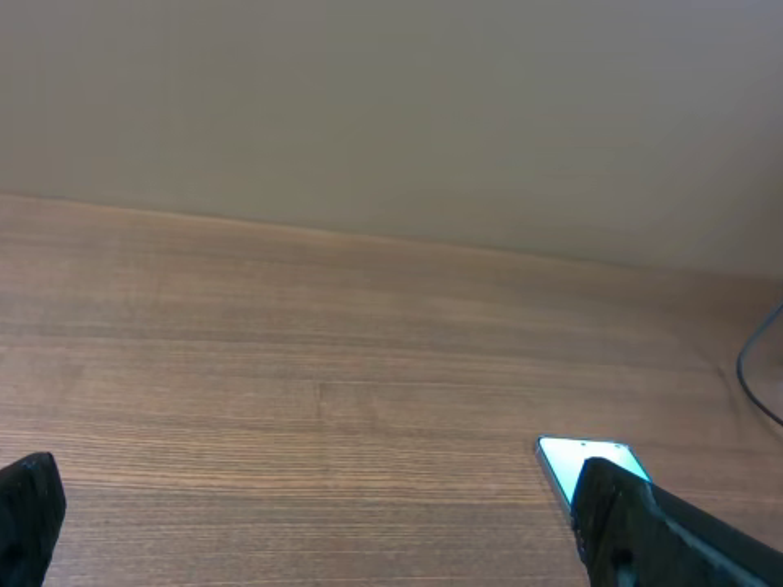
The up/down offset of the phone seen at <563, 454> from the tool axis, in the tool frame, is 18 cm down.
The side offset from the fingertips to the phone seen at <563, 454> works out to 16 cm right.
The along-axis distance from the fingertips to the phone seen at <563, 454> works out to 20 cm.
